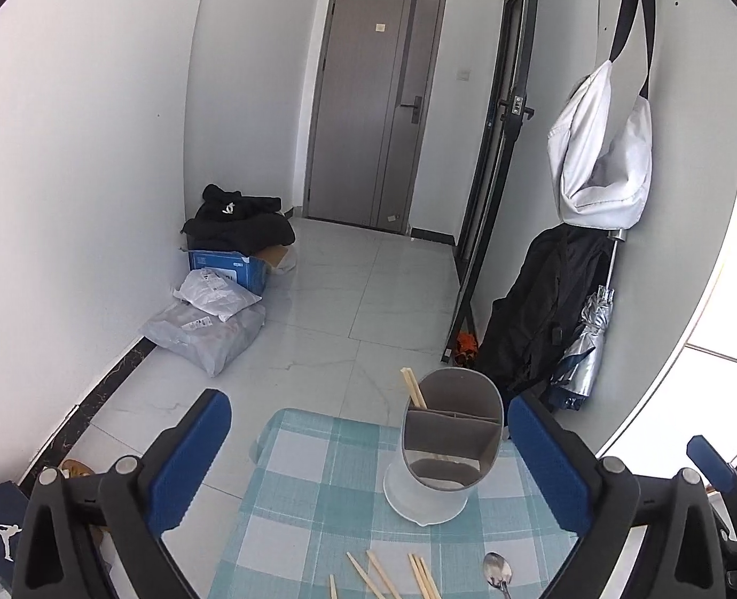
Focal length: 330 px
Q: The spot at pixel (427, 551) and the spot at pixel (410, 185): which one is nearer to the camera?
A: the spot at pixel (427, 551)
Q: camera-to-spot at pixel (308, 286) minus camera-to-spot at pixel (574, 164)?
A: 127.3 cm
Q: I need the actual distance from the spot at pixel (344, 328) to the spot at pixel (135, 380), not the on-screen one.
A: 88.7 cm
Q: depth from camera for the spot at pixel (135, 380)
A: 93.6 cm
Q: Please determine how far apart the spot at pixel (605, 410) and the spot at pixel (574, 164) are.
A: 41.8 cm
